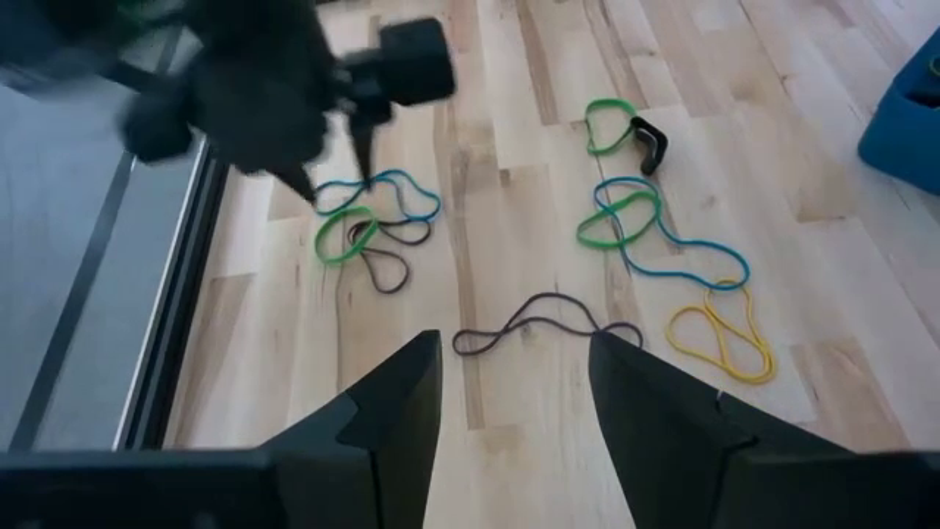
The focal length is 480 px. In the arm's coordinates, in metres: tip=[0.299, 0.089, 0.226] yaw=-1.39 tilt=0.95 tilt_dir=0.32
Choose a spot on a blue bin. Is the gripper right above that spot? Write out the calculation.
Blue bin: pixel (899, 147)
Going straight down, the gripper lands at: (561, 497)
Gap right in the picture ≈ 0.265 m
Gap up in the picture ≈ 0.218 m
Picture right, in the arm's axes = (cos(yaw), sin(yaw)) = (cos(-1.39), sin(-1.39)) = (0.180, -0.984)
Picture up, in the arm's axes = (-sin(yaw), cos(yaw)) = (0.984, 0.180)
Move = gap right × picture right + gap up × picture up = 0.265 × (0.180, -0.984) + 0.218 × (0.984, 0.180) = (0.262, -0.222) m
Goal = tip + move = (0.299, 0.089) + (0.262, -0.222) = (0.561, -0.133) m
Distance to move = √(0.262² + (-0.222)²) = 0.343 m
Lined up (within 0.02 m)? 0.343 ≥ 0.02, so no
